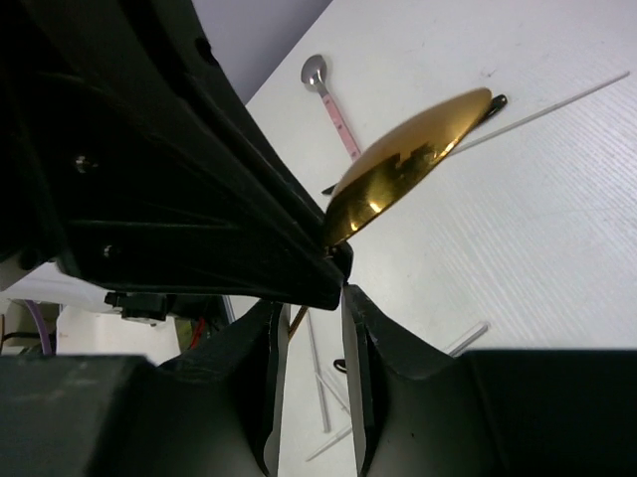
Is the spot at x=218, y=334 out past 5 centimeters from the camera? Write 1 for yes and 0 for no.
1
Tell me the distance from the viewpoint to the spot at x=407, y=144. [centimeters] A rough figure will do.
9 centimeters
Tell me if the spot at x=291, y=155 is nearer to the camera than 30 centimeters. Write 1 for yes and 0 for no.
0
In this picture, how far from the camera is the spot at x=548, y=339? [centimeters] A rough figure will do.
29 centimeters
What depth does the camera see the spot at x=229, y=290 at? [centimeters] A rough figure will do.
12 centimeters
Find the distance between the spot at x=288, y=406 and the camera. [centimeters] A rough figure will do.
43 centimeters
